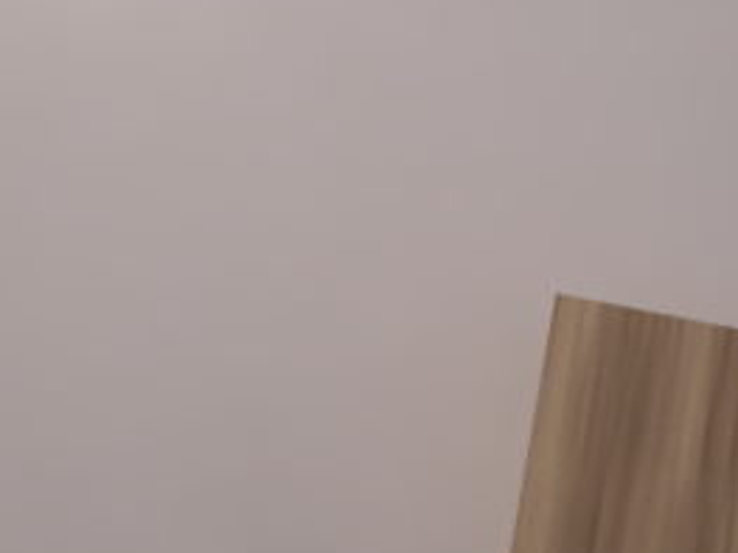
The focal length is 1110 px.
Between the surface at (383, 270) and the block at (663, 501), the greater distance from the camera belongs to the surface at (383, 270).
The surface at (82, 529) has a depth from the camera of 18.8 cm.
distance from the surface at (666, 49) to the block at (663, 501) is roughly 7.6 cm
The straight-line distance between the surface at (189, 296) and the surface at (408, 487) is 4.8 cm.
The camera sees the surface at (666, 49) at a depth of 17.9 cm.
